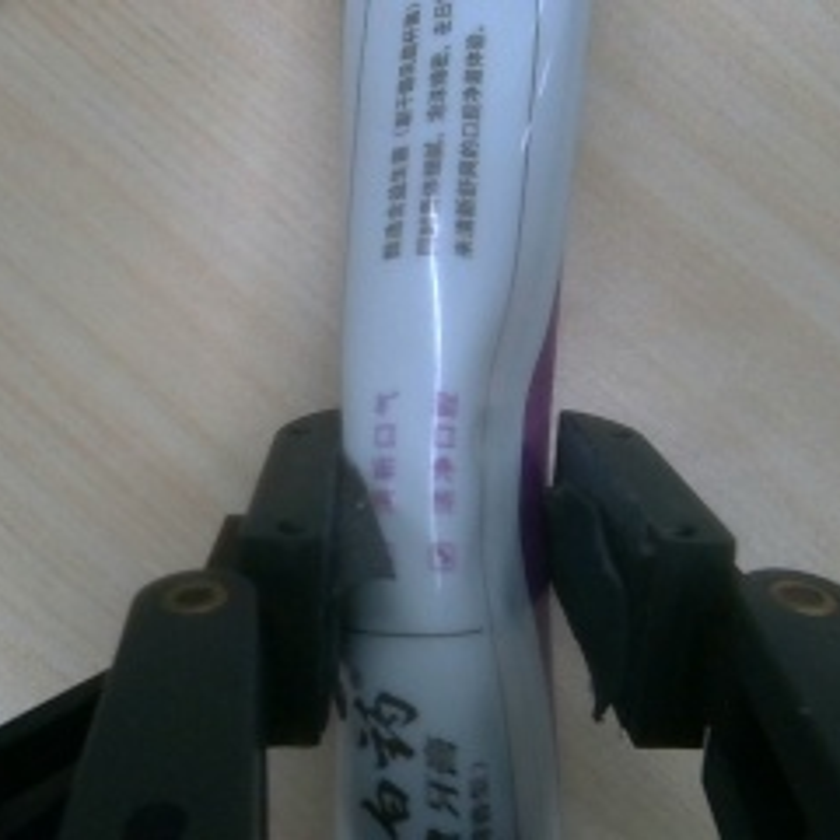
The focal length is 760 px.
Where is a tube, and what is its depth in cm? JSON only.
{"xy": [460, 64], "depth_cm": 9.7}
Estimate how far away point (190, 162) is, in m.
0.123
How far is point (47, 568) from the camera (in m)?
0.115
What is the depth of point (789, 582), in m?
0.067
